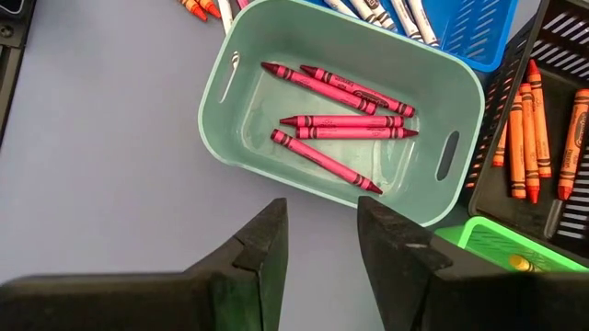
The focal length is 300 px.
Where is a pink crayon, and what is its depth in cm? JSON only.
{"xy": [328, 164], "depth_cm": 21.7}
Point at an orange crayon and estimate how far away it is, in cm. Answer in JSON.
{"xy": [535, 78], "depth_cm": 22.7}
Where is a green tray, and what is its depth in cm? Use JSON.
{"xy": [289, 32], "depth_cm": 20.0}
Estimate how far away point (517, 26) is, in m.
0.240
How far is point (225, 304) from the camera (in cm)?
4.1
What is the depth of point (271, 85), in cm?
22.7
